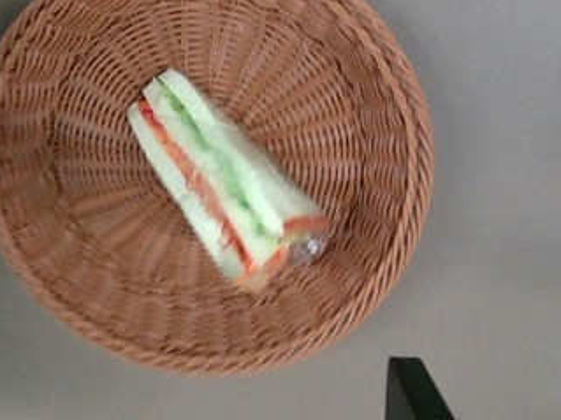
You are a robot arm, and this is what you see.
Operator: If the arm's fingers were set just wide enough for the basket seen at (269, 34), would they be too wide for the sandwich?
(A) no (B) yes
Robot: B
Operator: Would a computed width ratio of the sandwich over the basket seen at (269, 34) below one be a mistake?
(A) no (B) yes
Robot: A
